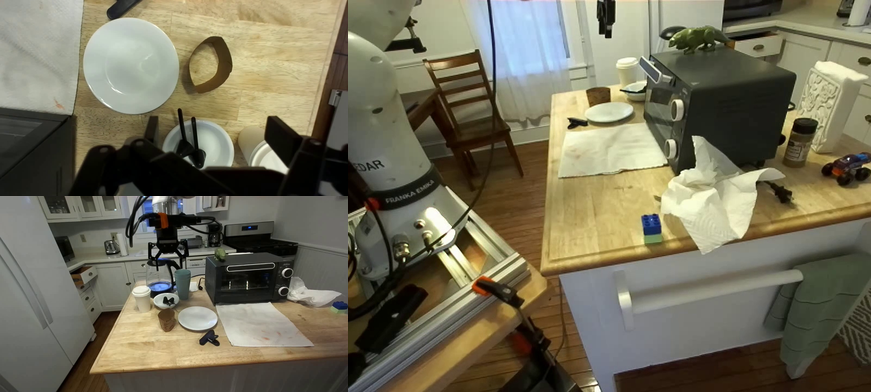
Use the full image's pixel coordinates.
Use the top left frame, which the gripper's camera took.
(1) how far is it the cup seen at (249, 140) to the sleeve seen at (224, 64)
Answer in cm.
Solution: 14.6 centimetres
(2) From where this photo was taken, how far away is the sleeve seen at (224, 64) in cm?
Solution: 35.5 centimetres
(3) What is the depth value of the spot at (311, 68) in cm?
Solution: 38.6 centimetres
